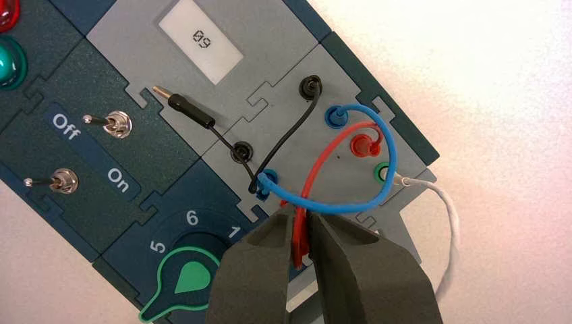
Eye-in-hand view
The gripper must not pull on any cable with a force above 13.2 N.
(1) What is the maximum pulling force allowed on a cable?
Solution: 13.2 N
(2) From where this photo was taken, how far away is point <160, 219>?
Solution: Approximately 18.7 cm.
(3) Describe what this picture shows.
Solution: A gripper is reaching over a dark and grey panel fitted with switches, a dial, sockets and coloured wires.
(4) Please tell me the depth of the green knob @ <186, 279> as seen from the camera.
Solution: I'd estimate 17.0 cm.
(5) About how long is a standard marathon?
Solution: About 42.2 km
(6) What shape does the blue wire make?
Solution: The blue wire bends into a curved loop.
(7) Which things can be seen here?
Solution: Panel, toggle switches, dial, wires, sockets, display, gripper
